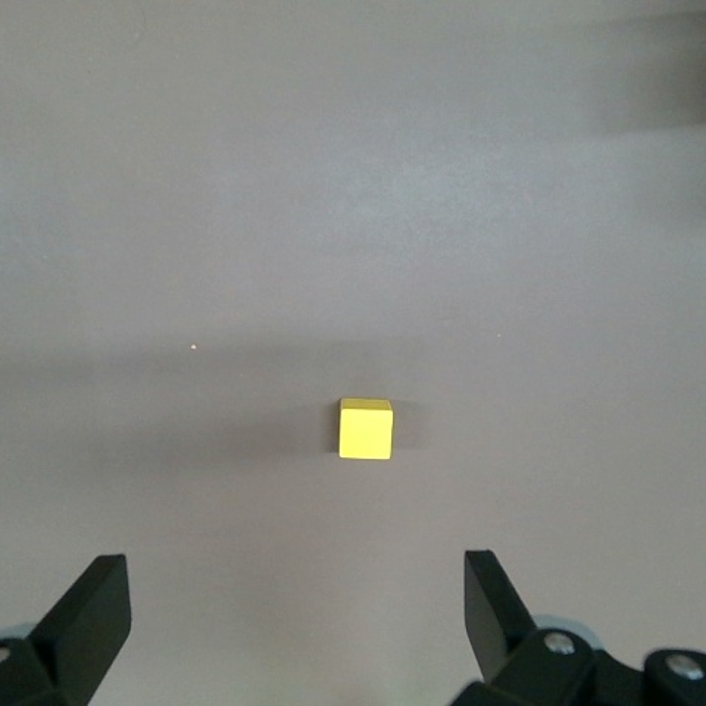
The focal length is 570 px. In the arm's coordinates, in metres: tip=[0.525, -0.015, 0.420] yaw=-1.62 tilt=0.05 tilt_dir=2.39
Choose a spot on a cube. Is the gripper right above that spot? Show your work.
Cube: at (364, 428)
Where the gripper would land: (332, 351)
Error right in the image: about 0.030 m
Error up in the image: about -0.067 m
Image right, in the arm's axes = (cos(yaw), sin(yaw)) = (cos(-1.62), sin(-1.62)) = (-0.049, -0.999)
Image up, in the arm's axes = (-sin(yaw), cos(yaw)) = (0.999, -0.049)
Move = error right * image right + error up * image up = 0.030 * (-0.049, -0.999) + (-0.067) * (0.999, -0.049) = (-0.068, -0.027) m
Target = tip + move = (0.525, -0.015) + (-0.068, -0.027) = (0.457, -0.042) m
Length of the move = sqrt((-0.068)^2 + (-0.027)^2) = 0.073 m
Lined up (within 0.02 m)? 0.073 >= 0.02, so no
